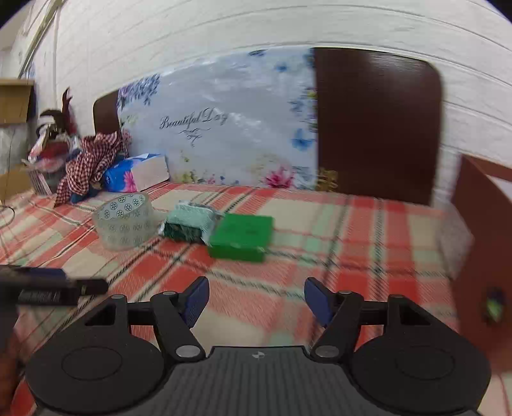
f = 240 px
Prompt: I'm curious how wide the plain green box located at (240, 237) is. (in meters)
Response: 0.060

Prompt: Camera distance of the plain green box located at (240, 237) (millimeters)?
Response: 238

